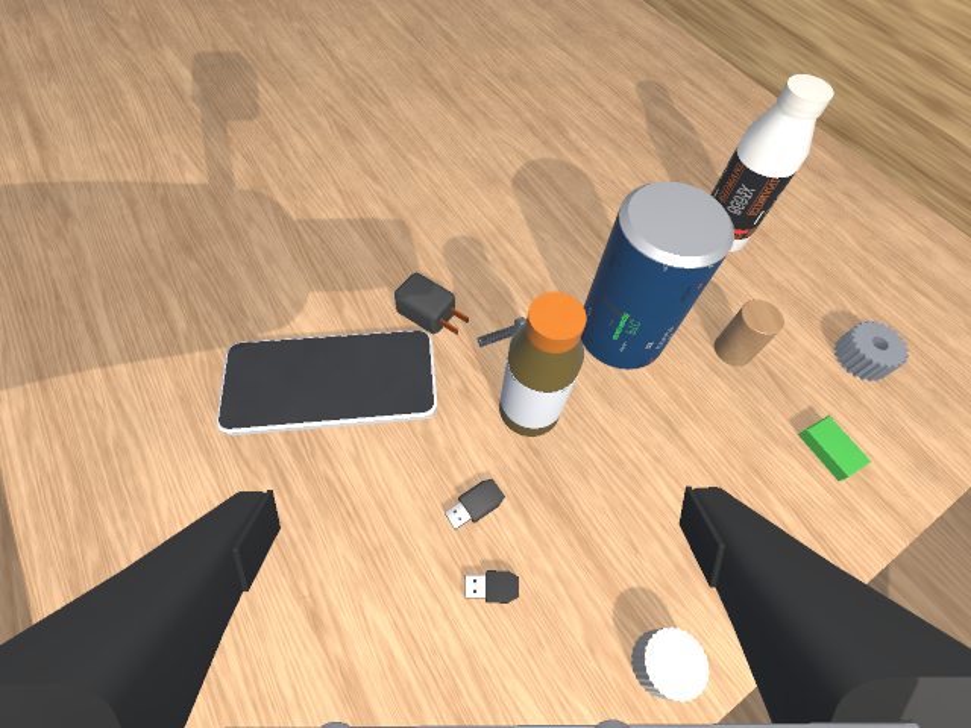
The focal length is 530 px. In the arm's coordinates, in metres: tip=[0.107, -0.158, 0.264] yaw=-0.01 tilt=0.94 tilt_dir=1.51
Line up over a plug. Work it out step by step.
Plug: pixel (493, 586)
Spot straight below the gripper: (463, 599)
Error right in the picture ≈ 0.017 m
Error up in the picture ≈ 0.006 m
Picture right, in the arm's axes = (cos(yaw), sin(yaw)) = (cos(-0.01), sin(-0.01)) = (1.000, -0.010)
Picture up, in the arm's axes = (-sin(yaw), cos(yaw)) = (0.010, 1.000)
Move = error right × picture right + error up × picture up = 0.017 × (1.000, -0.010) + 0.006 × (0.010, 1.000) = (0.017, 0.006) m
Goal = tip + move = (0.107, -0.158) + (0.017, 0.006) = (0.124, -0.152) m
Length of the move = √(0.017² + 0.006²) = 0.018 m
Lined up to begin with (within 0.02 m)? 0.018 < 0.02, so yes
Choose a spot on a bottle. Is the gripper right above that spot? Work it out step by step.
Bottle: pixel (542, 364)
Spot straight below the gripper: (463, 599)
Error right in the picture ≈ 0.039 m
Error up in the picture ≈ 0.106 m
Picture right, in the arm's axes = (cos(yaw), sin(yaw)) = (cos(-0.01), sin(-0.01)) = (1.000, -0.010)
Picture up, in the arm's axes = (-sin(yaw), cos(yaw)) = (0.010, 1.000)
Move = error right × picture right + error up × picture up = 0.039 × (1.000, -0.010) + 0.106 × (0.010, 1.000) = (0.040, 0.106) m
Goal = tip + move = (0.107, -0.158) + (0.040, 0.106) = (0.147, -0.052) m
Length of the move = √(0.040² + 0.106²) = 0.113 m
Lined up (within 0.02 m)? 0.113 ≥ 0.02, so no
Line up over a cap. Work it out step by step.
Cap: pixel (669, 665)
Spot straight below the gripper: (463, 599)
Error right in the picture ≈ 0.106 m
Error up in the picture ≈ -0.034 m
Picture right, in the arm's axes = (cos(yaw), sin(yaw)) = (cos(-0.01), sin(-0.01)) = (1.000, -0.010)
Picture up, in the arm's axes = (-sin(yaw), cos(yaw)) = (0.010, 1.000)
Move = error right × picture right + error up × picture up = 0.106 × (1.000, -0.010) + (-0.034) × (0.010, 1.000) = (0.106, -0.035) m
Goal = tip + move = (0.107, -0.158) + (0.106, -0.035) = (0.213, -0.193) m
Length of the move = √(0.106² + (-0.035)²) = 0.112 m
Lined up to begin with (within 0.02 m)? 0.112 ≥ 0.02, so no
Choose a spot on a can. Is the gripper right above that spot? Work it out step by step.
Can: pixel (653, 272)
Spot straight below the gripper: (463, 599)
Error right in the picture ≈ 0.101 m
Error up in the picture ≈ 0.156 m
Picture right, in the arm's axes = (cos(yaw), sin(yaw)) = (cos(-0.01), sin(-0.01)) = (1.000, -0.010)
Picture up, in the arm's axes = (-sin(yaw), cos(yaw)) = (0.010, 1.000)
Move = error right × picture right + error up × picture up = 0.101 × (1.000, -0.010) + 0.156 × (0.010, 1.000) = (0.103, 0.155) m
Goal = tip + move = (0.107, -0.158) + (0.103, 0.155) = (0.210, -0.003) m
Length of the move = √(0.103² + 0.155²) = 0.186 m
Lined up (within 0.02 m)? 0.186 ≥ 0.02, so no
